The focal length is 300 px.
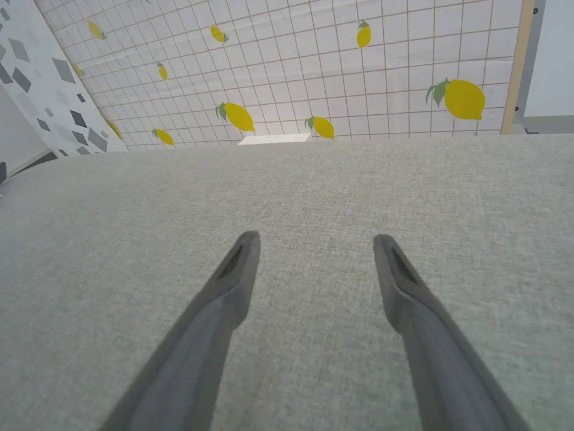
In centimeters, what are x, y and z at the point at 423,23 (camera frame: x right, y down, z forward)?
(27.0, -38.0, 55.3)

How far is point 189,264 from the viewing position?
16.1 cm

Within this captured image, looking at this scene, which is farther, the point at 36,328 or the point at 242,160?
the point at 242,160

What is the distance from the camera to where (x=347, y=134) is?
0.774 meters

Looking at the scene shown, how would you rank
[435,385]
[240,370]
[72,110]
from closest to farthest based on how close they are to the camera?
[435,385] < [240,370] < [72,110]

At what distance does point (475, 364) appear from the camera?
0.061 meters

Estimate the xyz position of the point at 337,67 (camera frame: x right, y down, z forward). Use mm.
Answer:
(119, -345, 675)

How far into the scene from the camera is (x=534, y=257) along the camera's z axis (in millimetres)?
111

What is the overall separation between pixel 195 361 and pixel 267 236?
102 mm

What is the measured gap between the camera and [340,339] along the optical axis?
0.347 ft

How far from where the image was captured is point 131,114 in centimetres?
104.4

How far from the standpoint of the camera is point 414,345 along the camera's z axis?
0.073 m

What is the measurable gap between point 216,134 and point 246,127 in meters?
0.122

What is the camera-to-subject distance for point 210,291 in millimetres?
81

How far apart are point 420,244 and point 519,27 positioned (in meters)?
0.628

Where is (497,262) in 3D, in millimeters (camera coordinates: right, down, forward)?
(86, 19, 114)

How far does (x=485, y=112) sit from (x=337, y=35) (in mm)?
367

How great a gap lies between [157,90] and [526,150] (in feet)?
3.279

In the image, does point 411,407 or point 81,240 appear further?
point 81,240

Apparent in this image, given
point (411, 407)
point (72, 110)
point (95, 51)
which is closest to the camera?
point (411, 407)

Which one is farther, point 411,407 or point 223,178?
point 223,178

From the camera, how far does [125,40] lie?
85.1cm

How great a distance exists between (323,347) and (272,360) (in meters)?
0.019
